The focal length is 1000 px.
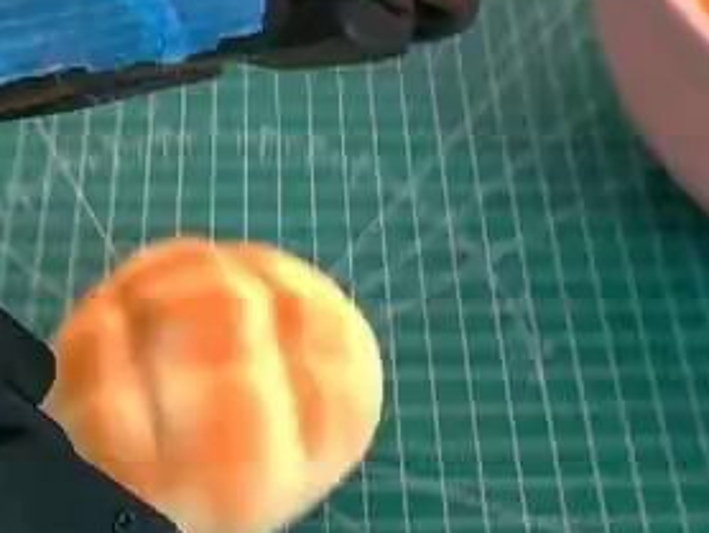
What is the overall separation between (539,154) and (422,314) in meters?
0.07

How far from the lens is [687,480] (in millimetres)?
259

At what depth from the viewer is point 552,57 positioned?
32.6 centimetres

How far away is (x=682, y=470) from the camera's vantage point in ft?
0.85

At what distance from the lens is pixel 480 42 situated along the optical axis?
1.072 ft

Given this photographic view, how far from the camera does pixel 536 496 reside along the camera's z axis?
0.834 feet

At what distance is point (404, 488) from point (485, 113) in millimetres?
122

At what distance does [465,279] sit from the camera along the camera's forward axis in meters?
0.28

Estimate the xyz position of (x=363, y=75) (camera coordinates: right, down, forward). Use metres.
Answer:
(0.002, -0.061, 0.316)

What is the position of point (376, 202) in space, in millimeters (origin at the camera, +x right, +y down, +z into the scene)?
(6, -19, 292)

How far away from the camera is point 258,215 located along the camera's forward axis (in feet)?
0.94

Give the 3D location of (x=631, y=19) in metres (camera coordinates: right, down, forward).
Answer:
(0.059, -0.054, 0.219)

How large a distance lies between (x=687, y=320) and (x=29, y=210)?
187 millimetres

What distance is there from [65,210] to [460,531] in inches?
5.49

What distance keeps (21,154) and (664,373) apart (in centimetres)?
19.2

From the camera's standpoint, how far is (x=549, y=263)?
287 millimetres

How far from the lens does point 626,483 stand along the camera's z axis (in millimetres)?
258
